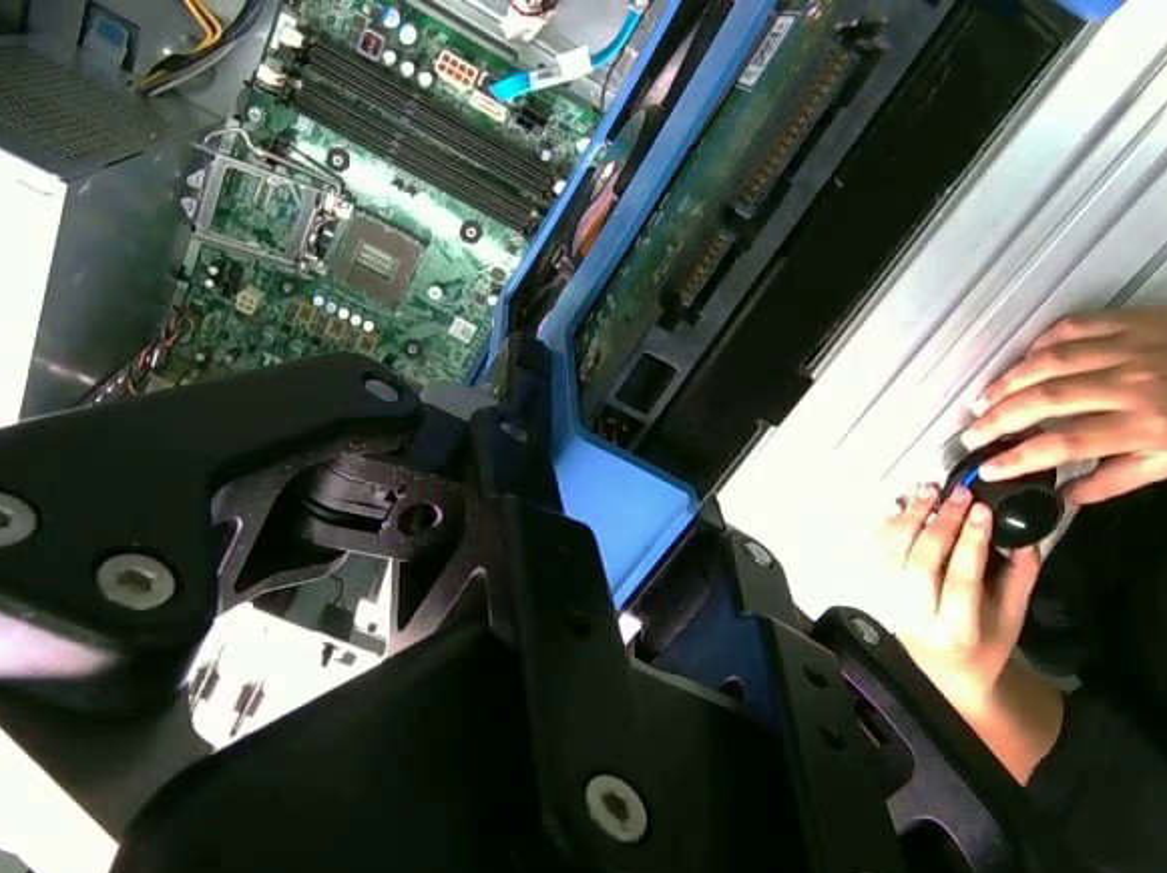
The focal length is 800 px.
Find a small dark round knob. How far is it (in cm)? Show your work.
Location: (1027, 502)
Edge pixels: (967, 454), (1050, 532)
Span in the image = √((1050 − 967)² + (532 − 454)²) = 114 px
True span ≈ 6.5 cm
Distance = focal length × true span ÷ span in the image = 800 × 6.5 ÷ 114 = 45.6 cm
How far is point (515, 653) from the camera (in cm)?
7.8
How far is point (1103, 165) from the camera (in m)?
0.405
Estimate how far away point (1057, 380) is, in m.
0.431
